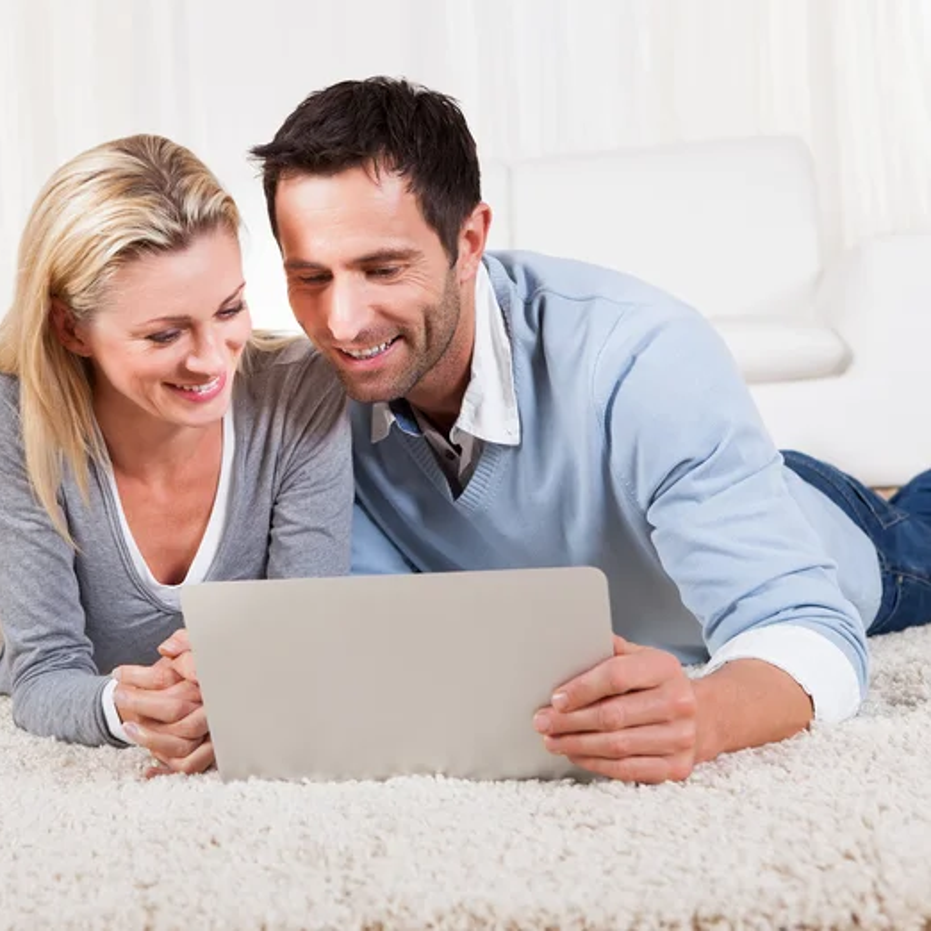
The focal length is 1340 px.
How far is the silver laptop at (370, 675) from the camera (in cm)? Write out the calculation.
Edge pixels: (194, 670), (613, 651)
Actual span ≈ 34.1 cm
Apparent span = √((613 - 194)² + (670 - 651)²) = 419 px
Distance from the camera = focal length · actual span / apparent span = 1340 · 34.1 / 419 = 109.1 cm
